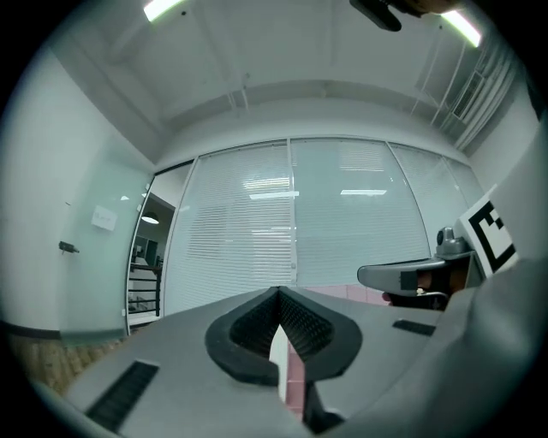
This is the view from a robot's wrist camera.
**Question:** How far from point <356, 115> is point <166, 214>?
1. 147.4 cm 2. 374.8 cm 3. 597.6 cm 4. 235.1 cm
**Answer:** 2

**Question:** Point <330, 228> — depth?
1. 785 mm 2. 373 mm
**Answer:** 1

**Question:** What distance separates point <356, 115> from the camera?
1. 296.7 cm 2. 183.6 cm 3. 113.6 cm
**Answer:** 3

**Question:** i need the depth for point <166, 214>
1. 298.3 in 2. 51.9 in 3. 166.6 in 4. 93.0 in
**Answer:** 4

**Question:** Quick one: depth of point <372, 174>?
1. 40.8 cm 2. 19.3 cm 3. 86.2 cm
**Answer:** 3

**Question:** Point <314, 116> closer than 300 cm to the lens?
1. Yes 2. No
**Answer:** 1

